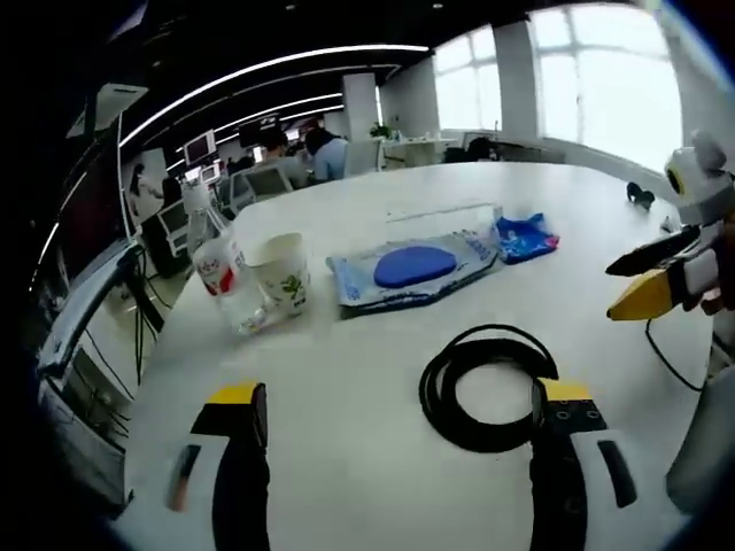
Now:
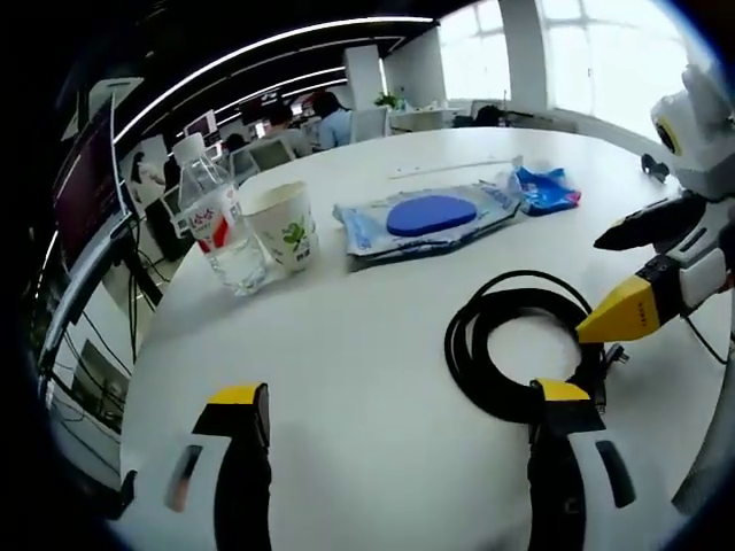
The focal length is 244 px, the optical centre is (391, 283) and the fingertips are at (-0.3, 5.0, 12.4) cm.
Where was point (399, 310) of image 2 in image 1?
[382, 357]
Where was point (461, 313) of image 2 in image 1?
[435, 361]
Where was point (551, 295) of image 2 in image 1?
[517, 344]
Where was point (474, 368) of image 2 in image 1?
[443, 409]
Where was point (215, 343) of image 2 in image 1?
[217, 377]
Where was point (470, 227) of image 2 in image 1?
[449, 279]
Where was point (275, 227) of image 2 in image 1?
[274, 277]
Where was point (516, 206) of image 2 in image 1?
[493, 256]
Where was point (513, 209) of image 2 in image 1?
[491, 260]
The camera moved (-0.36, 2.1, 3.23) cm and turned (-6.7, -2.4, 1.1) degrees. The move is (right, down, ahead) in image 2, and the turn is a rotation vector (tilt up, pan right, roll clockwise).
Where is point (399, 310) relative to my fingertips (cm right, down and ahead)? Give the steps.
In image 1: (382, 357)
Lens distortion: too large to triangulate
Estimated depth ~ 18.8 cm
Right of the camera = (x - centre x) * depth / focal length = (399 - 391) * 18.8 / 244 = 0.6 cm
Down from the camera = (y - centre y) * depth / focal length = (310 - 283) * 18.8 / 244 = 2.1 cm
From the fingertips = (right, down, depth) - fingertips = (0.6, 2.1, 18.8) - (-0.3, 5.0, 12.4) = (0.9, -2.9, 6.4) cm
Would closing now pinch that exact spot? no
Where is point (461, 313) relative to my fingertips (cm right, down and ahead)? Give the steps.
In image 1: (435, 361)
Lens distortion: too large to triangulate
Estimated depth ~ 16.8 cm
Right of the camera ~ 4.9 cm
Down from the camera ~ 2.2 cm
From the fingertips = (right, down, depth) - fingertips = (4.9, 2.2, 16.8) - (-0.3, 5.0, 12.4) = (5.2, -2.8, 4.4) cm
Would closing now pinch that exact spot? no
